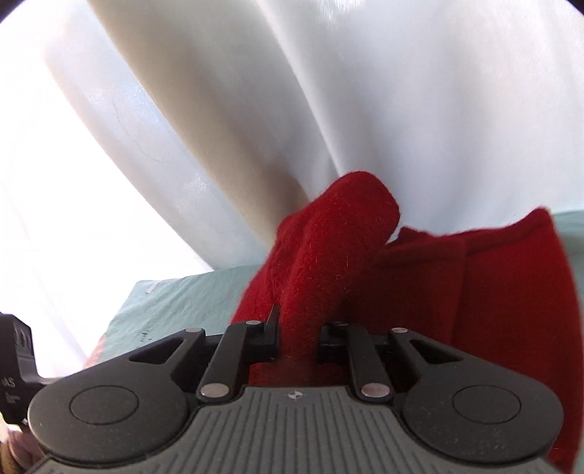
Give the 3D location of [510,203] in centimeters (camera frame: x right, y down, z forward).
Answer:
(23.4, -4.3, 22.1)

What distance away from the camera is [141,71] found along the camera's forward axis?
0.197 metres

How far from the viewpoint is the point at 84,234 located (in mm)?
455

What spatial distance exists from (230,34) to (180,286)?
0.440 metres

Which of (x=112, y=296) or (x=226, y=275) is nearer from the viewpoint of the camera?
(x=226, y=275)

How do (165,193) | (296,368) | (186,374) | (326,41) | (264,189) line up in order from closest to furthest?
1. (186,374)
2. (296,368)
3. (326,41)
4. (264,189)
5. (165,193)

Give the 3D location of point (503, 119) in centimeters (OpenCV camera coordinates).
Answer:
(18.5, -10.9, 16.6)

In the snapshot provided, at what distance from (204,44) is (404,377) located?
0.892ft

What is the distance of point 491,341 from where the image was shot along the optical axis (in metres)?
0.134

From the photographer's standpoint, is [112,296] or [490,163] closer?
[490,163]

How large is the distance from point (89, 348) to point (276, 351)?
0.750 m

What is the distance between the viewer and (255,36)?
0.577 feet

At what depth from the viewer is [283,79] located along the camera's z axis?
206mm

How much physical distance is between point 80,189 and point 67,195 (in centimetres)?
4.8

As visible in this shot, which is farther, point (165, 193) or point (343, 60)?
point (165, 193)

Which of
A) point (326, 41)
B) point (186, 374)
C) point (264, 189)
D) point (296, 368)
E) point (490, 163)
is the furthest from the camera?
point (264, 189)

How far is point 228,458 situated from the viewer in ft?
0.116

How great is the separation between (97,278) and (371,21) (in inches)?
28.14

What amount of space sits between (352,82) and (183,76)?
157mm

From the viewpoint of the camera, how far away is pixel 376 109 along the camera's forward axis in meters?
0.207

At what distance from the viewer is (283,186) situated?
1.020 ft

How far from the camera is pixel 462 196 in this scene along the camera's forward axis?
9.57 inches

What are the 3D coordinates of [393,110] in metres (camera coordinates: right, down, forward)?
(0.086, -0.116, 0.204)
